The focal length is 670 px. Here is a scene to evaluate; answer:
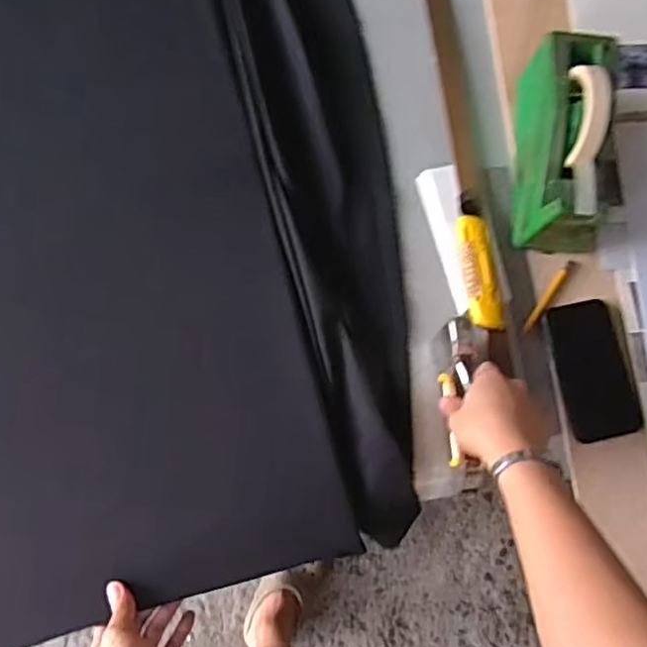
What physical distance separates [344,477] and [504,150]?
41.3cm

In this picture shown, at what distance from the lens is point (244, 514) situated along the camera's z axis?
639mm

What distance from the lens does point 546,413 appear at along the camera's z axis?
2.395 feet

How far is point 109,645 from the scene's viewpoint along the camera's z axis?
1.789 ft

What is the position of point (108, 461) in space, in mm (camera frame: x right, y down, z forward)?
(-212, 136, 642)

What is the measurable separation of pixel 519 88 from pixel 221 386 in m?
0.468

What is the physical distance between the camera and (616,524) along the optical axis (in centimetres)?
68.4

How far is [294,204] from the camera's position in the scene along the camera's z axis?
28.95 inches

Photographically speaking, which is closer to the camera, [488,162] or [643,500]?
[643,500]

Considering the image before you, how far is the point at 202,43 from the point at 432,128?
0.268m

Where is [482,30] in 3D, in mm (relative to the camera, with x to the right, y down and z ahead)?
(183, -335, 832)

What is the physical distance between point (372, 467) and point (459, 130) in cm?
39.9

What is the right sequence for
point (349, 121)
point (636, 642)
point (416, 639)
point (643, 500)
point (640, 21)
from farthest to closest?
point (416, 639) > point (640, 21) > point (349, 121) > point (643, 500) > point (636, 642)

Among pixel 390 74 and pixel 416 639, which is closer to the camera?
pixel 390 74

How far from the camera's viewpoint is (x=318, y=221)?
73.3cm

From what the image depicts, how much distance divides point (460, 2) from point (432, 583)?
1053mm

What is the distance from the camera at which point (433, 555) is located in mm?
1371

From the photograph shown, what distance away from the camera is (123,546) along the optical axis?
61.9cm

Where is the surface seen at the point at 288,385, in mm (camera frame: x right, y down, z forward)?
(-36, 65, 676)

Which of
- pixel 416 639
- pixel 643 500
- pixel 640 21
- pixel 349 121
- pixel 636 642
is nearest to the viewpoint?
pixel 636 642

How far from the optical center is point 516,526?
491mm

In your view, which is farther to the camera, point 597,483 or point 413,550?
point 413,550

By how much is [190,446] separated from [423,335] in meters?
0.274
